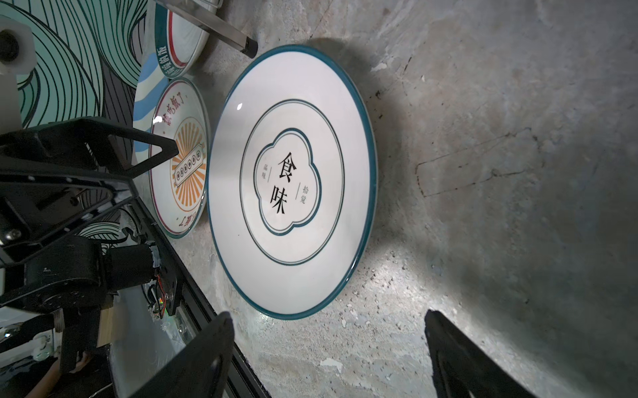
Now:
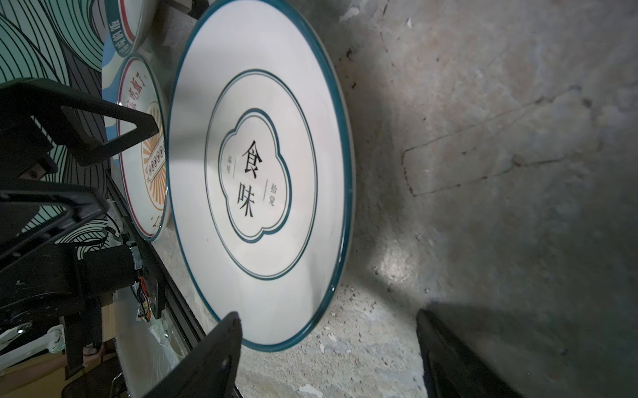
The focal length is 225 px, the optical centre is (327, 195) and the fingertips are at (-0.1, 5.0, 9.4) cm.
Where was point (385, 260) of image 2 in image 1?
[401, 245]
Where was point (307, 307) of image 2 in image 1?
[329, 284]
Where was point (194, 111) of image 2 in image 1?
[235, 130]
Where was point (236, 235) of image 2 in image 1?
[266, 229]
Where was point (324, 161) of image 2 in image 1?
[351, 168]
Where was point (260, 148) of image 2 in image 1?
[295, 158]
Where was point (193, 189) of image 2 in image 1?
[227, 192]
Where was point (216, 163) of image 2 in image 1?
[252, 170]
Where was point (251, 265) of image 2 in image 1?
[278, 254]
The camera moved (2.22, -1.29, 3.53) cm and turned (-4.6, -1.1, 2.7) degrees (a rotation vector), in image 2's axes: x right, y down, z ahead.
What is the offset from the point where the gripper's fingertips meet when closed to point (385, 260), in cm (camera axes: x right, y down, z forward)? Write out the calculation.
Same point in image 1: (401, 245)
Lens distortion: small
Corrected for the turn = (401, 245) rotated by (4.6, 1.1, -2.7) degrees = (407, 223)
Shift in y = 223 − 260 = -37 px
Pixels from centre = 223 − 195 = 28 px
Depth = (focal length × move down − pixels from centre × move ahead) / shift = (225 × (-1.29) − 28 × 3.53) / (-37) = (-290.25 − 98.84) / (-37) = -389.09 / (-37) = 10.5 cm
Right of the camera ≈ 2.7 cm
Down from the camera ≈ 2.8 cm
From the fingertips = (right, down, depth) − fingertips = (2.7, 2.8, 10.5) − (-0.1, 5.0, 9.4) = (2.8, -2.2, 1.1) cm
Between the fingers? no
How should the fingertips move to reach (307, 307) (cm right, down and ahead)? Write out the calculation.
Same point in image 1: (329, 284)
Lens distortion: small
Corrected for the turn = (329, 284) rotated by (4.6, 1.1, -2.7) degrees = (337, 263)
Shift in y = 263 − 307 = -44 px
Pixels from centre = 263 − 195 = 68 px
Depth = (focal length × move down − pixels from centre × move ahead) / shift = (225 × (-1.29) − 68 × 3.53) / (-44) = (-290.25 − 240.04) / (-44) = -530.29 / (-44) = 12.1 cm
Right of the camera ≈ -1.1 cm
Down from the camera ≈ 5.6 cm
From the fingertips = (right, down, depth) − fingertips = (-1.1, 5.6, 12.1) − (-0.1, 5.0, 9.4) = (-1.0, 0.6, 2.7) cm
Between the fingers? no
